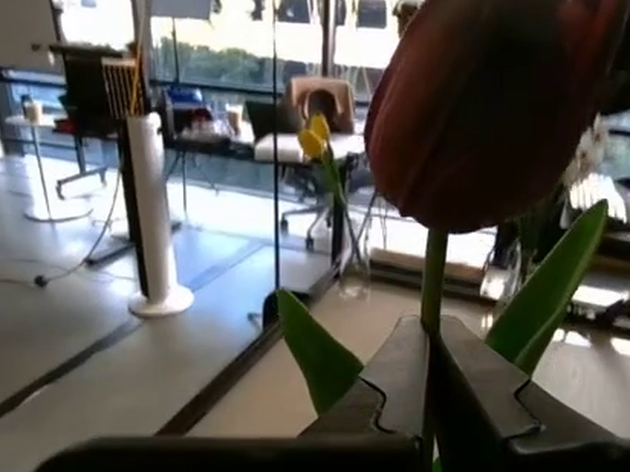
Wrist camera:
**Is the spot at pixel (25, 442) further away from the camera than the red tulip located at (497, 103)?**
Yes.

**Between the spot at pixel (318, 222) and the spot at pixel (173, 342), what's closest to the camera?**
the spot at pixel (173, 342)

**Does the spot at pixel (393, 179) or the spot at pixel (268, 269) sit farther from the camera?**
The more distant is the spot at pixel (268, 269).

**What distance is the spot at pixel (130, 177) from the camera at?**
I'd say 2.30 metres.

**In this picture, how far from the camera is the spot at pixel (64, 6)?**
Estimated at 3.89 metres.

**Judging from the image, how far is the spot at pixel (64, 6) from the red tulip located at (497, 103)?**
Around 4.52 metres.

